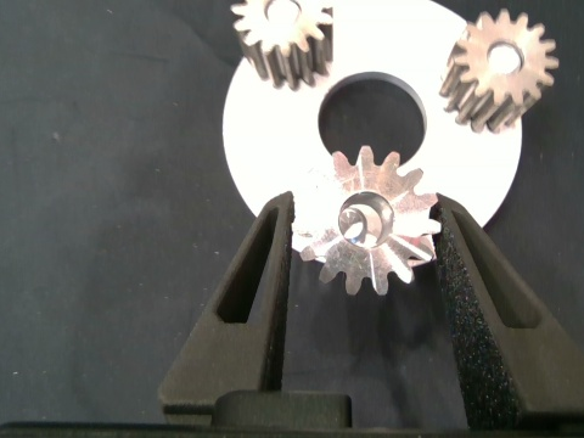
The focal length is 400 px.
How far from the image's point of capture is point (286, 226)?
0.105 metres

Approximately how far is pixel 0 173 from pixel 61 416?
0.118 metres

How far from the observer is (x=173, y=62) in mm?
206

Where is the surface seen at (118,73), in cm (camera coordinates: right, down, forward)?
(-8.7, -7.4, 20.7)

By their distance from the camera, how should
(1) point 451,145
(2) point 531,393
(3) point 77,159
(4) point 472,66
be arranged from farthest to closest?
(3) point 77,159 → (1) point 451,145 → (4) point 472,66 → (2) point 531,393

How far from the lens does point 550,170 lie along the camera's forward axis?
0.180m

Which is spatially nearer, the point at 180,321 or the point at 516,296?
the point at 516,296

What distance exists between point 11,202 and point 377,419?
19.8 cm

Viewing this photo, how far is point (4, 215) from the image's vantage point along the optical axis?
0.199 meters

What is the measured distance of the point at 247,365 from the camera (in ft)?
0.226

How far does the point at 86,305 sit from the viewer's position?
0.617 ft

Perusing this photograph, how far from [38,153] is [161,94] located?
6.6 cm

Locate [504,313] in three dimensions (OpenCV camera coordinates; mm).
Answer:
(47, 21, 84)

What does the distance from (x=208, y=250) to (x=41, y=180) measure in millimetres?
89

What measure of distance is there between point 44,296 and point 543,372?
0.660 ft

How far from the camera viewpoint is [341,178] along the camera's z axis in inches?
4.34

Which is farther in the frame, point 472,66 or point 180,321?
point 180,321

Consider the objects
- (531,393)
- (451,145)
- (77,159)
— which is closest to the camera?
(531,393)

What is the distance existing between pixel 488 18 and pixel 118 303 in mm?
208

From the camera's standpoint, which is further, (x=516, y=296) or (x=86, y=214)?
(x=86, y=214)

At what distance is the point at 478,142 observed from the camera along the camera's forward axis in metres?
0.178

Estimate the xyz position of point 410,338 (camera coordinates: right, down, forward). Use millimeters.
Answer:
(54, 54, 173)

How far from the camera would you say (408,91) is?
193 mm
